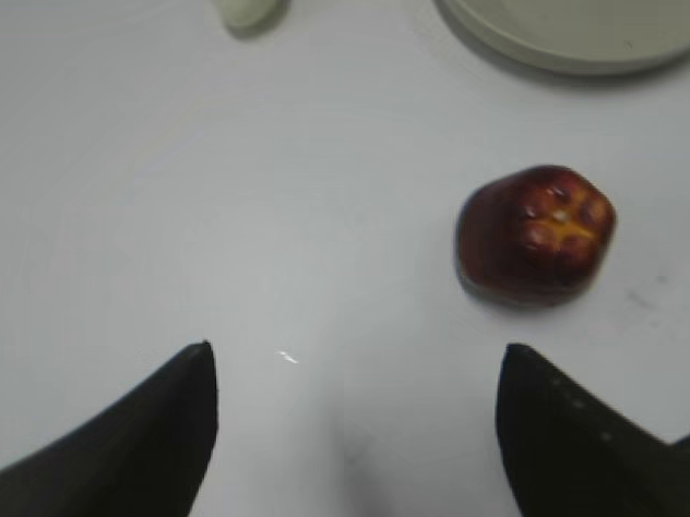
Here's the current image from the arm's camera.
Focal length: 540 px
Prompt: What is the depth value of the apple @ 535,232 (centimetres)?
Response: About 20.1cm.

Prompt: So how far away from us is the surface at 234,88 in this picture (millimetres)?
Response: Approximately 262mm.

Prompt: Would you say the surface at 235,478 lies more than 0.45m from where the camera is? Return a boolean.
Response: false

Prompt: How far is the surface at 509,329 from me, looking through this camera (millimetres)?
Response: 249mm.

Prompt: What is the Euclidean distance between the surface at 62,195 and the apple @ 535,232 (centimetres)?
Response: About 20.9cm apart.

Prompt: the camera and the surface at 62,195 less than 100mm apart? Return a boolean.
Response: false

